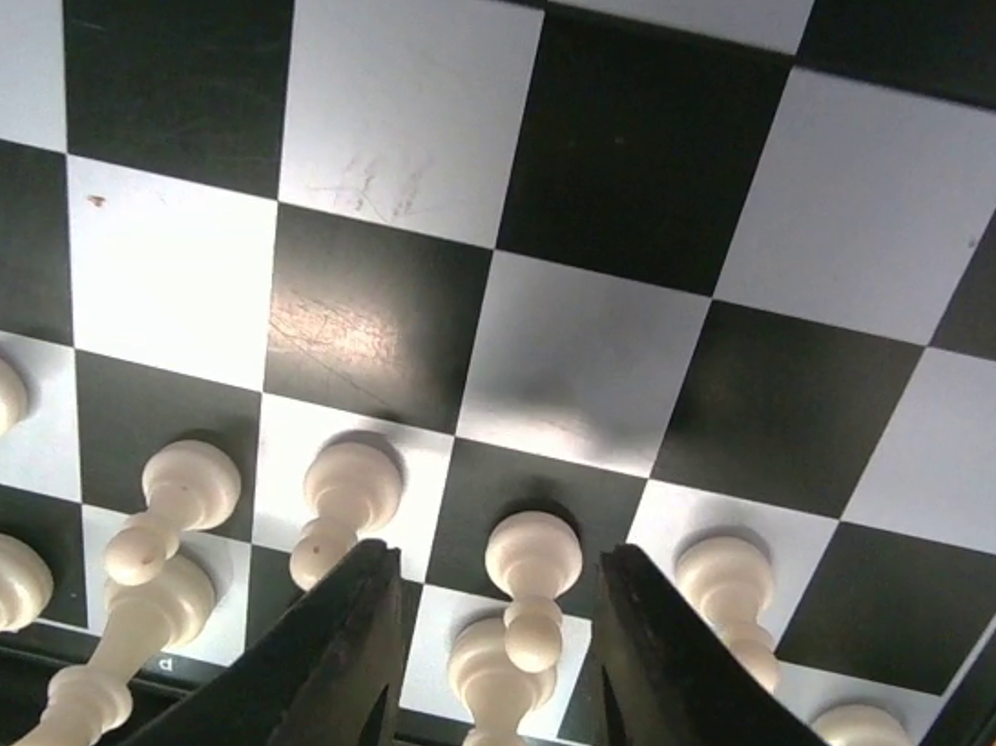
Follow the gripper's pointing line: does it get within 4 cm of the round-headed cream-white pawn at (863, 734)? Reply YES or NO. NO
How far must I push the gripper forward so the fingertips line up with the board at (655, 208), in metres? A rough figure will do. Around 0.02 m to go.
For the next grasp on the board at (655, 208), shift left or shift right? Looks like right.
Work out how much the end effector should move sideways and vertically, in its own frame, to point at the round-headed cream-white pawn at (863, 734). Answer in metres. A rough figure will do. It's 0.06 m to the right and 0.05 m down.
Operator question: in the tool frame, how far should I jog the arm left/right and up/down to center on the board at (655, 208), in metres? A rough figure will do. To center the board at (655, 208) on the tool axis, the gripper moves 0.02 m to the right and 0.04 m up.
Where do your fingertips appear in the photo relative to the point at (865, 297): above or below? The fingertips appear below the point at (865, 297) in the photo.
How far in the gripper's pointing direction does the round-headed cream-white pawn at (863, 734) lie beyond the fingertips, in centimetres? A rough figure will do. Approx. 1 cm.
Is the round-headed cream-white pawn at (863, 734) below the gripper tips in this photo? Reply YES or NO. YES.
